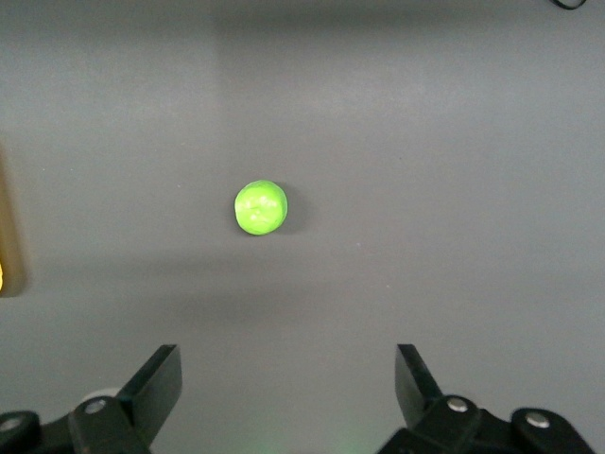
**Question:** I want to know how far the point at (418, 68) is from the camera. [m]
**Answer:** The point at (418, 68) sits about 0.522 m away.

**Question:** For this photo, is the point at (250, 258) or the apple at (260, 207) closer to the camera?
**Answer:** The apple at (260, 207) is the nearer one.

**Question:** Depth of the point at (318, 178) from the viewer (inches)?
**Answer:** Depth: 21.9 in.

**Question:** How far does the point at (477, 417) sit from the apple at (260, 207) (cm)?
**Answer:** I'd say 42.0 cm.

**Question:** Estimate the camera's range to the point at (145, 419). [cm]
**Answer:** I'd say 12.0 cm.

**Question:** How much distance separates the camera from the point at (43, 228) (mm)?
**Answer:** Roughly 572 mm from the viewpoint.

